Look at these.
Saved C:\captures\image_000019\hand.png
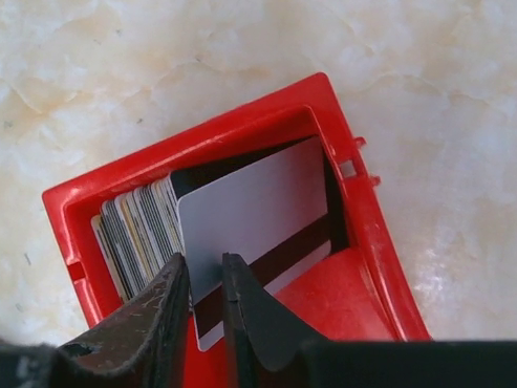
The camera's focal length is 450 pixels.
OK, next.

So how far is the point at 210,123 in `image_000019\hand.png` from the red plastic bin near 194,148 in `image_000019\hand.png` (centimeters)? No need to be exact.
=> 1
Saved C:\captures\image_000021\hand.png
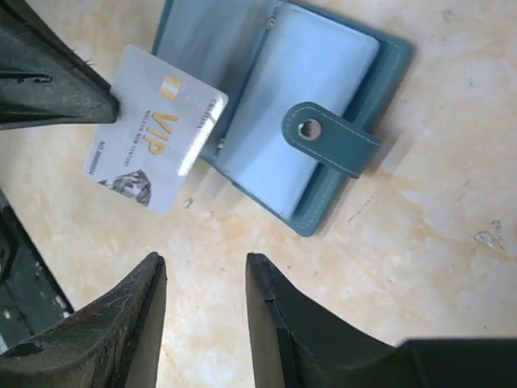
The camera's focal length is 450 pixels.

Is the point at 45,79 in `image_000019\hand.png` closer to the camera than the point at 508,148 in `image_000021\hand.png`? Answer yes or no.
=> No.
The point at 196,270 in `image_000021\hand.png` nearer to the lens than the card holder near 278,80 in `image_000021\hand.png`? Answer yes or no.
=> No.
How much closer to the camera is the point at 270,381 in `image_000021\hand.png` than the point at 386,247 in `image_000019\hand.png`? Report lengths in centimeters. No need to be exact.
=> 7
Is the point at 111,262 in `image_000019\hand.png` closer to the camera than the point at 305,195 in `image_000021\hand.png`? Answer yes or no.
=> Yes.
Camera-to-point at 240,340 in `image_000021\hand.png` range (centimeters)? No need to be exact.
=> 28
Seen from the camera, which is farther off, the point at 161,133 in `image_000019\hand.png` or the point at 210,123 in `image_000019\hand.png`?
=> point at 161,133 in `image_000019\hand.png`
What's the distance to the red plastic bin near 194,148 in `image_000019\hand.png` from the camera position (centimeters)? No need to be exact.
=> 17
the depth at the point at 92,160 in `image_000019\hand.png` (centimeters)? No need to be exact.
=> 25
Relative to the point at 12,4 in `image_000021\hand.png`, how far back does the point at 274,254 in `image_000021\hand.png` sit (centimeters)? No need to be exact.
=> 6
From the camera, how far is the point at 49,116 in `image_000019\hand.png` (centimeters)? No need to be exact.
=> 26
